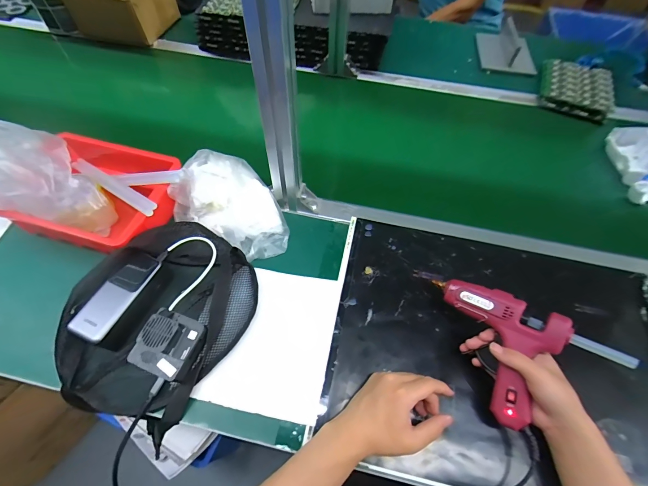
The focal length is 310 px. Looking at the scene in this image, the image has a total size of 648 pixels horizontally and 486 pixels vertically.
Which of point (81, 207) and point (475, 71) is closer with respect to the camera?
point (81, 207)

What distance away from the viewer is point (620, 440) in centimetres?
39.6

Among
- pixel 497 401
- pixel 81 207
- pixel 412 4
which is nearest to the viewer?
pixel 497 401

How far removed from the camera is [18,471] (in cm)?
86.3

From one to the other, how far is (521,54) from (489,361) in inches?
32.03

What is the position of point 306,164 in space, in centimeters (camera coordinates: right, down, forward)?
(-5.9, -27.3, 105.9)

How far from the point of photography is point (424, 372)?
0.421 m

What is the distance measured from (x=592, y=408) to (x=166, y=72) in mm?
1225

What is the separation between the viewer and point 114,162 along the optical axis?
574 millimetres

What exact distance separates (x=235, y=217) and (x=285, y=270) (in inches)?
4.82

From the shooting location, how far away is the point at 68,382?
1.308ft

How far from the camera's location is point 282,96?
36.5cm

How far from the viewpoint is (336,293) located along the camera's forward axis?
479mm

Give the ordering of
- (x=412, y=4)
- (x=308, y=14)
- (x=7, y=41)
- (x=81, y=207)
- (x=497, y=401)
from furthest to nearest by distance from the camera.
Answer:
(x=412, y=4) → (x=7, y=41) → (x=308, y=14) → (x=81, y=207) → (x=497, y=401)

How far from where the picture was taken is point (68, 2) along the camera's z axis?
78.2cm

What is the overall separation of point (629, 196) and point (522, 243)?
0.265m

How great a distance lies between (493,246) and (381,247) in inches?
7.61

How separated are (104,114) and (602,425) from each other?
4.440 ft

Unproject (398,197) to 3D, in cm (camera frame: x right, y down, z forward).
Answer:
(23.6, -14.3, 96.2)

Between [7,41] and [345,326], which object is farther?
[7,41]

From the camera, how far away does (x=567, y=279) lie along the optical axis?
19.81 inches

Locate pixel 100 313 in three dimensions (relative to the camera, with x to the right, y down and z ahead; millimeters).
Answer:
(-296, 93, 407)

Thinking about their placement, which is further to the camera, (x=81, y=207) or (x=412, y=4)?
(x=412, y=4)
